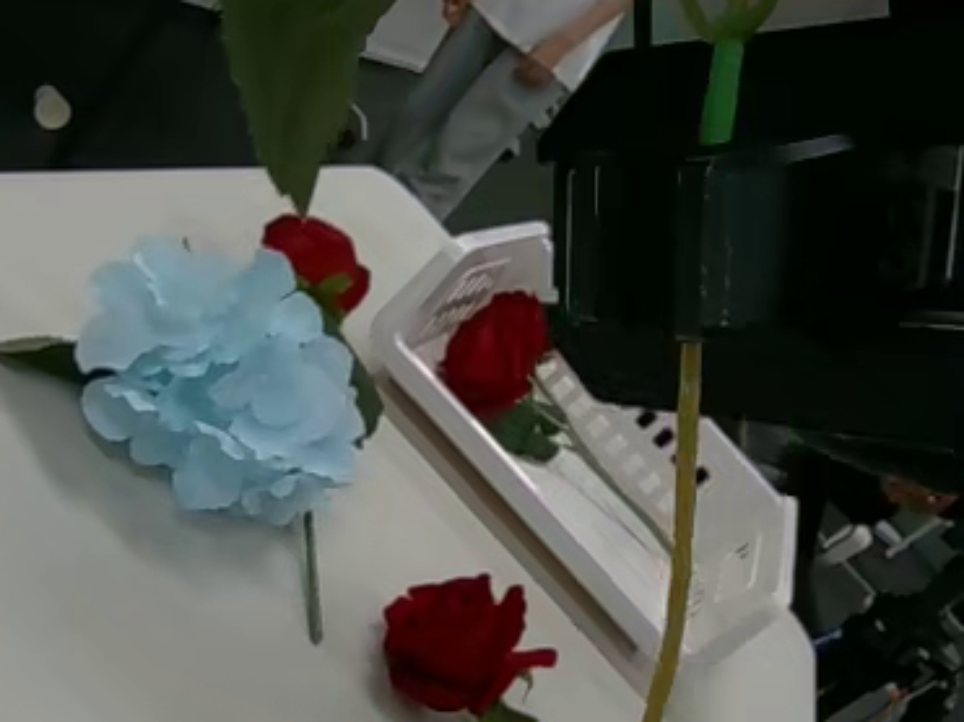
Input: After a quarter turn counterclockwise, is the blue flower @ x=240, y=388 below or above the red rose @ x=461, y=642? Format: JSON
Output: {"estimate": "below"}
Input: If tape were laid horizontally from the left edge of the picture, which would it reach only using more tape, the leaf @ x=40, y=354 or the red rose @ x=461, y=642? Format: JSON
Output: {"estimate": "the red rose"}
Input: Which direction would be a mistaken instruction for sliding from the leaf over to the blue flower @ x=240, y=388 in this image, right or left? Format: JSON
Output: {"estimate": "left"}
Input: If this image loads line by line from the bottom up, which of the blue flower @ x=240, y=388 or the red rose @ x=461, y=642 appears on screen first? Format: JSON
Output: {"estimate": "the red rose"}
